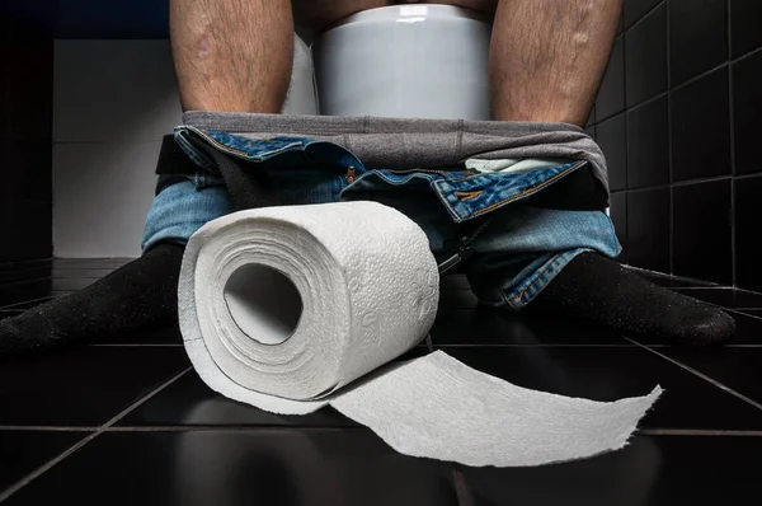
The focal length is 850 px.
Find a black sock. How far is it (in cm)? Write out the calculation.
Pixel: (631, 304)
Opposite edges: (550, 284), (733, 332)
Apparent size = √((733 - 550)² + (332 - 284)²) = 189 px
Real size ≈ 15.5 cm
Distance = focal length · real size / apparent size = 850 · 15.5 / 189 = 69.7 cm
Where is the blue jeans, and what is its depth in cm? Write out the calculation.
Pixel: (421, 195)
Opposite edges: (165, 187), (619, 248)
Apparent size = √((619 - 165)² + (248 - 187)²) = 458 px
Real size ≈ 41.2 cm
Distance = focal length · real size / apparent size = 850 · 41.2 / 458 = 76.5 cm
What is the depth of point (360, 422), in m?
0.499
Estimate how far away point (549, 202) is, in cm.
78.1
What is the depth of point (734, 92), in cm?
103.3
